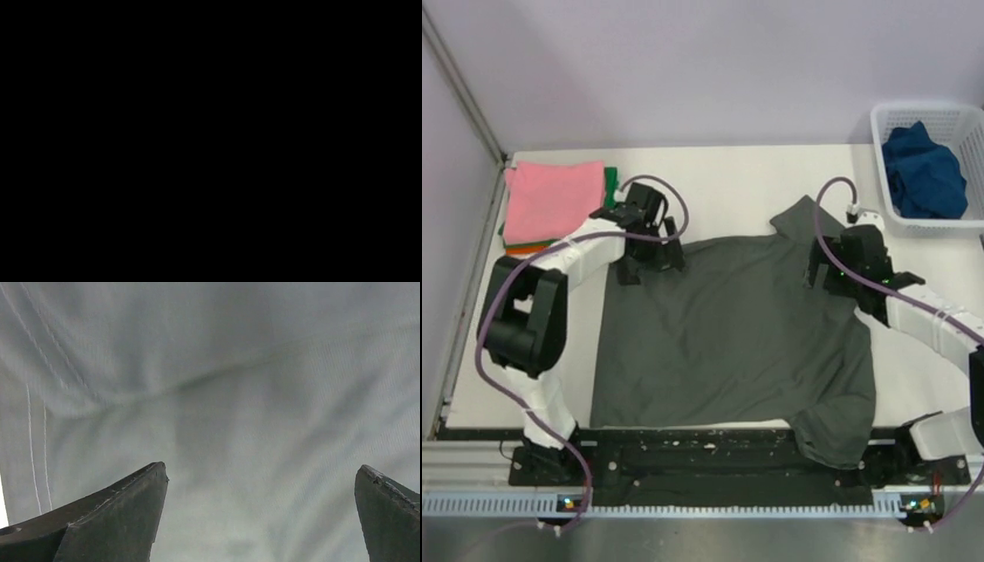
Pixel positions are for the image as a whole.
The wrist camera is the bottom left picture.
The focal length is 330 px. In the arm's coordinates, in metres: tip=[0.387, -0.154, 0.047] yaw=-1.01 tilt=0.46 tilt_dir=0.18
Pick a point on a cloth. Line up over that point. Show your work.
Cloth: at (256, 417)
Going straight down, the gripper lands at: (247, 442)
Offset right in the picture: about 0.005 m
Offset up in the picture: about 0.014 m
Picture right, in the arm's axes = (cos(yaw), sin(yaw)) = (cos(-1.01), sin(-1.01)) = (0.532, -0.847)
Picture up, in the arm's axes = (-sin(yaw), cos(yaw)) = (0.847, 0.532)
Move = offset right * picture right + offset up * picture up = 0.005 * (0.532, -0.847) + 0.014 * (0.847, 0.532) = (0.015, 0.003) m
Target = tip + move = (0.387, -0.154) + (0.015, 0.003) = (0.402, -0.151) m
Distance to move = sqrt(0.015^2 + 0.003^2) = 0.015 m
Lined up already (within 0.02 m)? 0.015 < 0.02, so yes
